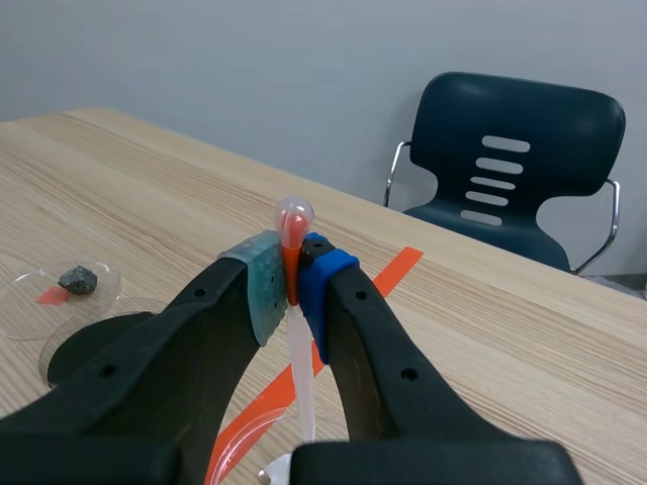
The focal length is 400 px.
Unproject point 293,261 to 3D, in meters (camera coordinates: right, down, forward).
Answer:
(-0.011, 0.006, 0.120)

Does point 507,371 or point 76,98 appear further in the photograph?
point 76,98

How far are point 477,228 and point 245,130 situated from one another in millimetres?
674

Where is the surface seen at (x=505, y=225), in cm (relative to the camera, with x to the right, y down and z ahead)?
(46.8, -3.9, 104.8)

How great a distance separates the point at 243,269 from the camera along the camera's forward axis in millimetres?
98

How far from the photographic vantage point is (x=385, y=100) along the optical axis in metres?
1.034

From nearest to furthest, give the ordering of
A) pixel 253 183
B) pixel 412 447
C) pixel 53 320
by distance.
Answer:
pixel 412 447 → pixel 53 320 → pixel 253 183

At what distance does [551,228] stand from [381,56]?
2.231ft

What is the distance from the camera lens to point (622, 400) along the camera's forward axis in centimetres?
27.4

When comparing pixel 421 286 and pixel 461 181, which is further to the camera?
pixel 461 181

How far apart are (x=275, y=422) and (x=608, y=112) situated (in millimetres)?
928

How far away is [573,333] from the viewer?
326 mm

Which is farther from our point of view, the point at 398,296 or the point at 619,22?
the point at 619,22

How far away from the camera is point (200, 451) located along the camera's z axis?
84 millimetres

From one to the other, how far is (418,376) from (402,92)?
41.37 inches

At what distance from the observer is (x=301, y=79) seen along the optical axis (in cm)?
100.2

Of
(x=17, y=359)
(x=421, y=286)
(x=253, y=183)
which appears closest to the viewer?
(x=17, y=359)

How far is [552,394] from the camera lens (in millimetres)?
273

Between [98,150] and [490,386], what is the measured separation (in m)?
0.579

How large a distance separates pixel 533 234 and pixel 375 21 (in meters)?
0.665

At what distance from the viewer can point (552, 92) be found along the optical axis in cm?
86.7

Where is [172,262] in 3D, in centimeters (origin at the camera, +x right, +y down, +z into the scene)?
(-14.5, 2.0, 36.2)

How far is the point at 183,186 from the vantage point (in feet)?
1.610
